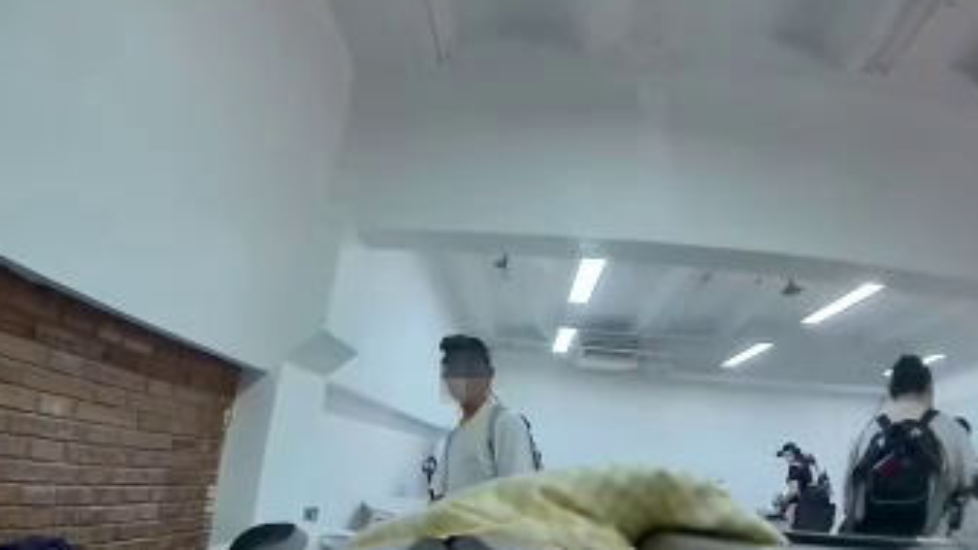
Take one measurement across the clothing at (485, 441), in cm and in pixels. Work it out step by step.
Actual span ~ 31.1 cm
Edges: (447, 453), (528, 429)
Apparent span = sqrt((528 - 447)**2 + (453 - 429)**2) = 84 px
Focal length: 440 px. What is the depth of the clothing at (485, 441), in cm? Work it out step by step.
Distance from the camera = focal length * actual span / apparent span = 440 * 31.1 / 84 = 162.9 cm
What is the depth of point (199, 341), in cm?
131.9
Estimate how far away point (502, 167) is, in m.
1.900
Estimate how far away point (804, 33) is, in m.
1.639
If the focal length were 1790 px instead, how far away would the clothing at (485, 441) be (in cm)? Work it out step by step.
Distance from the camera = focal length * actual span / apparent span = 1790 * 31.1 / 84 = 662.7 cm
